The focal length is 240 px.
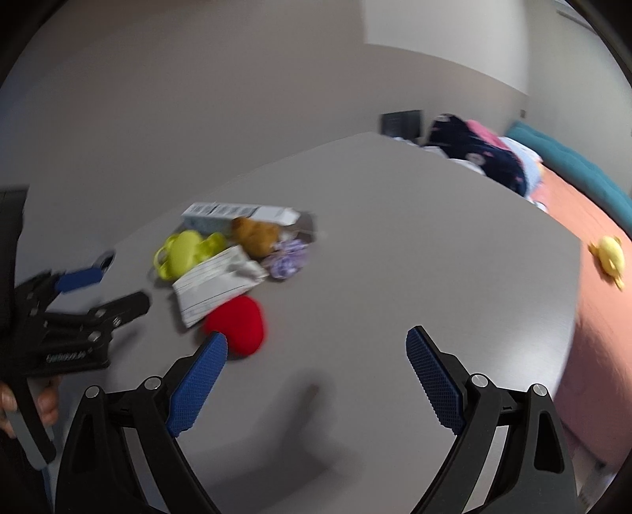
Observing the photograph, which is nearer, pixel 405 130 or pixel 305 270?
pixel 305 270

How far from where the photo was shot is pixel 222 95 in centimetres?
27.7

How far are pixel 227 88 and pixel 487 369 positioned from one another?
0.450 meters

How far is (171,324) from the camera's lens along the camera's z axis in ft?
0.618

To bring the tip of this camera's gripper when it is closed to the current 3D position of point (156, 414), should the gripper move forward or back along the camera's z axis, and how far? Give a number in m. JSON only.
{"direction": "back", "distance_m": 0.078}

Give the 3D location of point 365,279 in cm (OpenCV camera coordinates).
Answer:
(4.2, 1.2, 20.4)

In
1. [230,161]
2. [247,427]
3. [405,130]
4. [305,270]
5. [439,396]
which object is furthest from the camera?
[405,130]

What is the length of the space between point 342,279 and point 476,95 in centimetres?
108.3

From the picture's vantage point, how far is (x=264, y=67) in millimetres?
280

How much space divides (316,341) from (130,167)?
0.343m

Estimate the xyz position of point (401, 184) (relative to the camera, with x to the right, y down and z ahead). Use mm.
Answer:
(117, -112, 308)

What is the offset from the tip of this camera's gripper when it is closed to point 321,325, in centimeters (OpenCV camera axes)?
(0.3, 0.8, 4.9)

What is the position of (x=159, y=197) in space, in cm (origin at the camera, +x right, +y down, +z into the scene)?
(-24.3, -10.7, 31.0)

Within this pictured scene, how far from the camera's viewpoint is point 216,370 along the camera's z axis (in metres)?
0.098

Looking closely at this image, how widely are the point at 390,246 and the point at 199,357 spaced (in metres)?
0.195

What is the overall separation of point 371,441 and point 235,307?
13.0 centimetres

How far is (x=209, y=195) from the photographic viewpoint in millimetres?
342

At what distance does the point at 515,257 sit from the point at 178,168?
0.462 metres

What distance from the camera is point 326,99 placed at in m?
0.381

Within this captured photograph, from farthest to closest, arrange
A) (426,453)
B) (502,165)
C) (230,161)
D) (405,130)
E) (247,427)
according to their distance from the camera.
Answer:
(405,130) → (502,165) → (230,161) → (247,427) → (426,453)

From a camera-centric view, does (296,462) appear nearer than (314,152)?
Yes

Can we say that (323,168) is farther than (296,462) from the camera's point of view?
Yes

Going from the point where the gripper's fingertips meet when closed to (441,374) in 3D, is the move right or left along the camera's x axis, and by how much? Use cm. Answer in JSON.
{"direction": "right", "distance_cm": 4.5}

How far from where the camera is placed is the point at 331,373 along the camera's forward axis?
0.153 meters

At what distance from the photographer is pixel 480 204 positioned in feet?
0.877

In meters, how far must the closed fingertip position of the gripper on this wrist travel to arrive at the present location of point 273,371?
0.055

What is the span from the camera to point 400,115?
498mm
